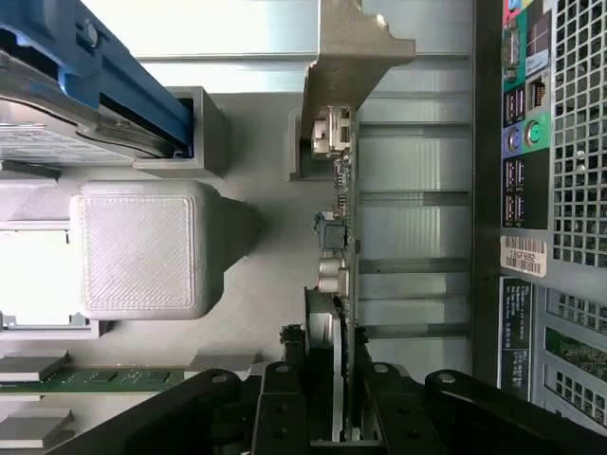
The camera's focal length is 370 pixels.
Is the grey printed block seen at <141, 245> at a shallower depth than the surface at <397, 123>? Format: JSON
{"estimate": true}
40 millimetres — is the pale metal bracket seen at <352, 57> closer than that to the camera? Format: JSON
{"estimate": false}
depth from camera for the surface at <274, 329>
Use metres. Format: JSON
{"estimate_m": 0.22}
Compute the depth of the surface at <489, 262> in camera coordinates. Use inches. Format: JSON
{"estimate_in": 8}
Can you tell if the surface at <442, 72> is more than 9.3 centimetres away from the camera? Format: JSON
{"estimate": true}
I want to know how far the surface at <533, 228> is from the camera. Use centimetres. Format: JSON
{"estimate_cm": 18}
